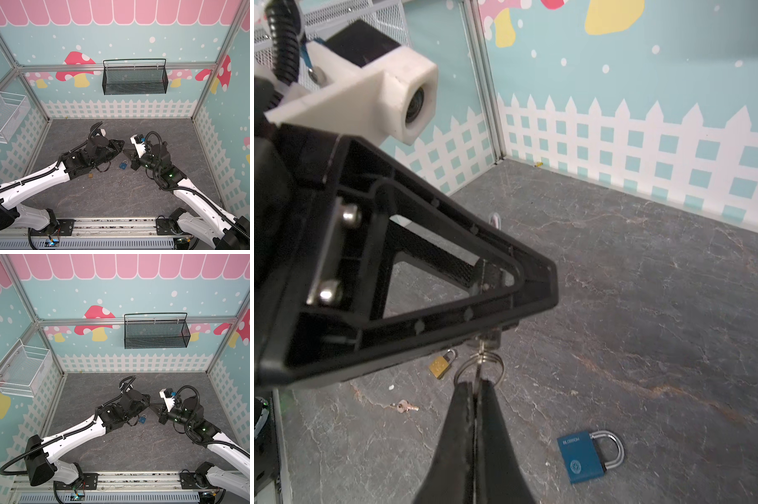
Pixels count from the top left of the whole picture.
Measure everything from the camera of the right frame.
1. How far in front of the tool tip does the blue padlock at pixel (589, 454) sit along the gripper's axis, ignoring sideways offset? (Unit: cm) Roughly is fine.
10 cm
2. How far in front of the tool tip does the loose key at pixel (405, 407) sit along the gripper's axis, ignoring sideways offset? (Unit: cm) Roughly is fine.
19 cm
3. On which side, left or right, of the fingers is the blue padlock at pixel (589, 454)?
right
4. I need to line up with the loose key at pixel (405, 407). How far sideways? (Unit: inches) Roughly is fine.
left 4 in
